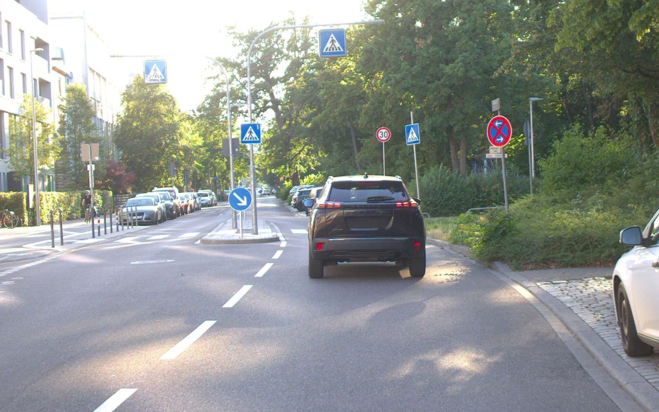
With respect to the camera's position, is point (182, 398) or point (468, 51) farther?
point (468, 51)

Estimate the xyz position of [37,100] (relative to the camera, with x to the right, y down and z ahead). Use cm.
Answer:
(-1680, -601, 7232)

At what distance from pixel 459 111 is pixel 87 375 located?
42.6m

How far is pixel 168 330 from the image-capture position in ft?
41.2

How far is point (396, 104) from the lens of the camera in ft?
191

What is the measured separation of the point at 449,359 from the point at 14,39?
7065cm

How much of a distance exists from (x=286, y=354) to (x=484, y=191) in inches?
1583

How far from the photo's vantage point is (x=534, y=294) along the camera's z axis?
1595 centimetres

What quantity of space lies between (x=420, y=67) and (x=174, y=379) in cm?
4135

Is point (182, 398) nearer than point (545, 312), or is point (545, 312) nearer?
point (182, 398)

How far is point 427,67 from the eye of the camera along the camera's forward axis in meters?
50.0

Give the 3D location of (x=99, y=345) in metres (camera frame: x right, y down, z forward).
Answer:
(-2.12, 1.27, 11.61)

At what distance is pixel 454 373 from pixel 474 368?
34cm

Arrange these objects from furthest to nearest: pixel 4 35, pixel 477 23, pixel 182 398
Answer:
pixel 4 35 > pixel 477 23 > pixel 182 398

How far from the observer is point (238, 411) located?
325 inches

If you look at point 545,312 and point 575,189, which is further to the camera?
point 575,189

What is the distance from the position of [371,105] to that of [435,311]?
54189mm

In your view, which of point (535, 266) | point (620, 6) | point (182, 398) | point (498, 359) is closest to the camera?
point (182, 398)

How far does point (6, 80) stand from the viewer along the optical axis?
74.1m

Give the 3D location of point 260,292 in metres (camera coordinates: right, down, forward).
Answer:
(-0.92, 1.14, 16.74)

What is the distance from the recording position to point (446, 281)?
18.0m

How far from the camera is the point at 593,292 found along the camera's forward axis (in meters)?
15.6

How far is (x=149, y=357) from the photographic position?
423 inches
